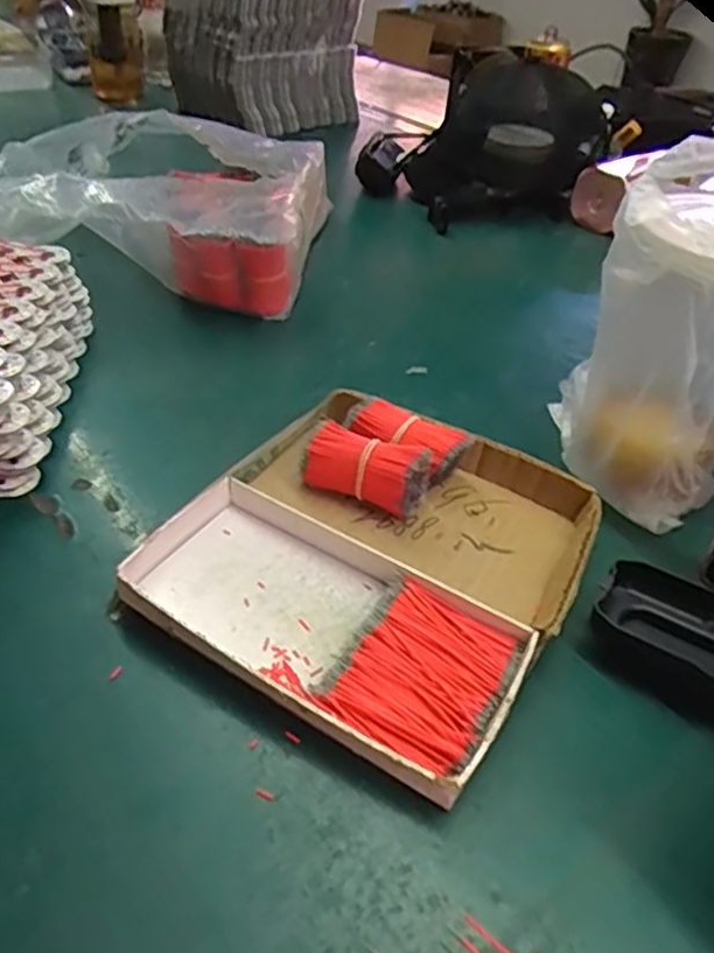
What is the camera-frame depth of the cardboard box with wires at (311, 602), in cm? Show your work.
Edge pixels: (159, 524), (496, 739)
True size across the line of sight ≈ 21.4 cm
Size in pixels = √((496 - 159)² + (739 - 524)²) = 400 px
Focal length ≈ 710 px
Depth = focal length × true size / size in pixels = 710 × 21.4 / 400 = 38.0 cm
